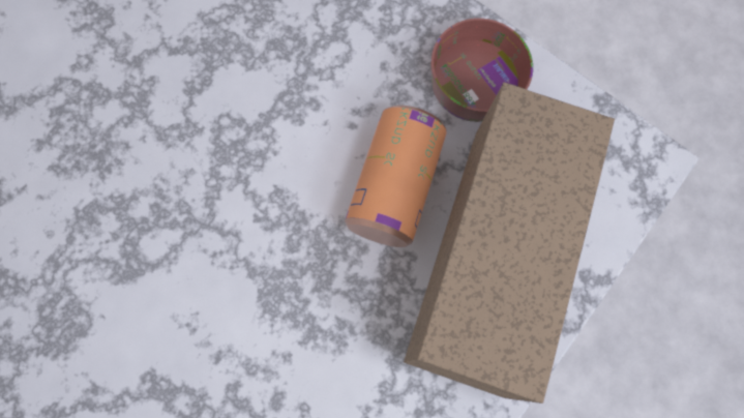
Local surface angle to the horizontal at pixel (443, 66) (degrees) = 0
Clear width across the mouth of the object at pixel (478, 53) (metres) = 0.10
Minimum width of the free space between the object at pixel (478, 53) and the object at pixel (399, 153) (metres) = 0.03
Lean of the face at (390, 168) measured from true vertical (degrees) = 78
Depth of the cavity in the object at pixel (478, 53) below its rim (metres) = 0.03
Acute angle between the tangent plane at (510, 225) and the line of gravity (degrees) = 90
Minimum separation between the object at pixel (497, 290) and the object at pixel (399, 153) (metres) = 0.03
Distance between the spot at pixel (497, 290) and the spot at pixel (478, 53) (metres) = 0.29
